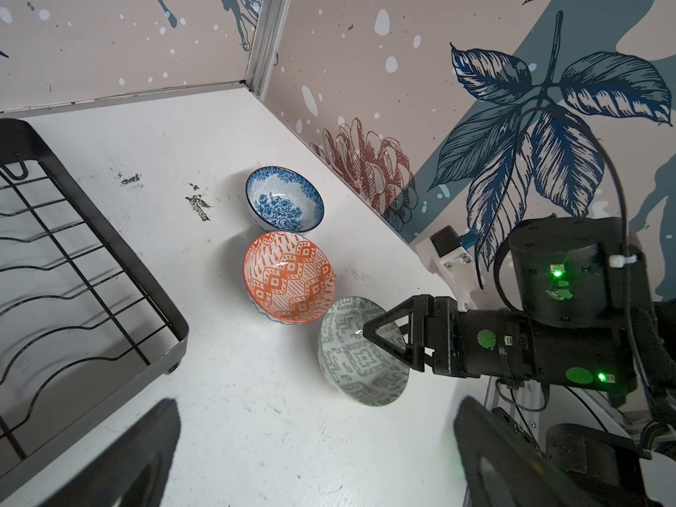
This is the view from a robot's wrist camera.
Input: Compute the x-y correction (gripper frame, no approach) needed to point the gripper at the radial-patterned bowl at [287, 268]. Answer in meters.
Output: Left: 0.034 metres / down: 0.110 metres.
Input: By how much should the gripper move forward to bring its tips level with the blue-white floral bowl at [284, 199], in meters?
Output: 0.385 metres.
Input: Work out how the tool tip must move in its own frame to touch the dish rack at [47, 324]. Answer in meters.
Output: Left: 0.232 metres / down: 0.081 metres / forward: 0.136 metres.
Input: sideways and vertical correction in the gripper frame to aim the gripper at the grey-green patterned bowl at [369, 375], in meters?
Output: Right: 0.070 metres / down: 0.206 metres.
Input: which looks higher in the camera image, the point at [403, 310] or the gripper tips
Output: The point at [403, 310].
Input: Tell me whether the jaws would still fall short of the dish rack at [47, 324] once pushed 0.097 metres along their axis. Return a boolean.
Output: True
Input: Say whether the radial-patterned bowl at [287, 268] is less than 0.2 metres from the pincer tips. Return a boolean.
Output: False
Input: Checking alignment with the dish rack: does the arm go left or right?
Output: Left.
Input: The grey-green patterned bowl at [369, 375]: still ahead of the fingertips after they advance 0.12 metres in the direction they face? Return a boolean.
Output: True
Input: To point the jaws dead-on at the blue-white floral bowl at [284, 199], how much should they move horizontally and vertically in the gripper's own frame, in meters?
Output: Left: 0.045 metres / down: 0.055 metres.
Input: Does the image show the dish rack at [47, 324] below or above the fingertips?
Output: Above.
